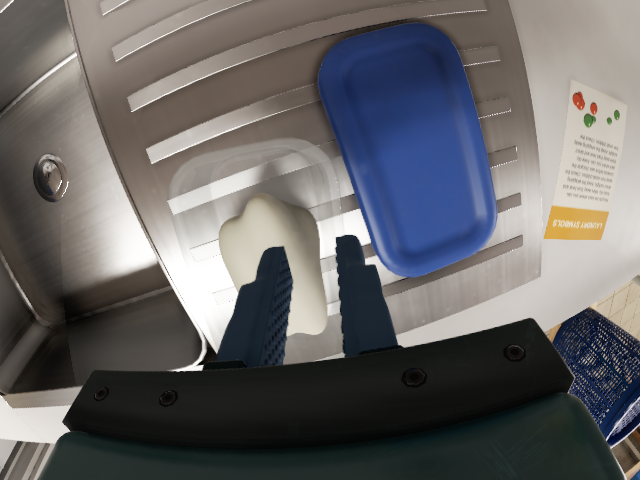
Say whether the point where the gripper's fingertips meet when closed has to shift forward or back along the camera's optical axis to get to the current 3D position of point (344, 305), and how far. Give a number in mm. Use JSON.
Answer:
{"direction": "back", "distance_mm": 52}

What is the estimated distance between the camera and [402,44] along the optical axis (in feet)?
0.580

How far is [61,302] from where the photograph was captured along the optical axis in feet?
1.350

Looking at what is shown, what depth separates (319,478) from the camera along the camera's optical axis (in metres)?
0.040

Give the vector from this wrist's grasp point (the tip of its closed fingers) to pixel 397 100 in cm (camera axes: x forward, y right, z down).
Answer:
(3.9, 5.2, -9.7)

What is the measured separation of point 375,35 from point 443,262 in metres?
0.161

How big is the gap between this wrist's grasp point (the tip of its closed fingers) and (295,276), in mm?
46

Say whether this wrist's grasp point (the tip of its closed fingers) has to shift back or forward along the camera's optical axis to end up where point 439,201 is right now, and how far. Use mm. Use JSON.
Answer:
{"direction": "forward", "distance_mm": 63}

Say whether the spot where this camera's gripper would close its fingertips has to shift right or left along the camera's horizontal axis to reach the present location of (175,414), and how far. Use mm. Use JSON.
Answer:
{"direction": "left", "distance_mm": 26}

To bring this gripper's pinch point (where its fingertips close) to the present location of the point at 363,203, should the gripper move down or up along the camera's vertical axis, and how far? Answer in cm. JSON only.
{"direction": "up", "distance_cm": 3.2}

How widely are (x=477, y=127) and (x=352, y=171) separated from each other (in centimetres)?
9.2

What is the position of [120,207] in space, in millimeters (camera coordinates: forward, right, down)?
(368, -255, -42)

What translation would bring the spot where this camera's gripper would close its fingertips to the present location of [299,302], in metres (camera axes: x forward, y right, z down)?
(0.050, -0.010, 0.030)

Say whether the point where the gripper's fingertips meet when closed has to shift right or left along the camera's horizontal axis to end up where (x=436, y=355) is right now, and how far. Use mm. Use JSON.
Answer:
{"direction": "right", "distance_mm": 26}

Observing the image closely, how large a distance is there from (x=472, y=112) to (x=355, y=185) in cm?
9.5

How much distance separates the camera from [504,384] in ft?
0.158

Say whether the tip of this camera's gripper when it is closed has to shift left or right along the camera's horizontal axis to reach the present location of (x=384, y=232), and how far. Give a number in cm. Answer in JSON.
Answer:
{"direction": "right", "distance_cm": 4.6}

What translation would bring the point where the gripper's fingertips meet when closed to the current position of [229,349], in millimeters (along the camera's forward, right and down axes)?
(-62, -23, 23)

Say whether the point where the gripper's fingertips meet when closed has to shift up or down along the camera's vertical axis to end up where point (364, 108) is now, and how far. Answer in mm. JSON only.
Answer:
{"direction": "up", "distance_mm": 91}

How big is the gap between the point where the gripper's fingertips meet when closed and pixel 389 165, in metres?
0.091
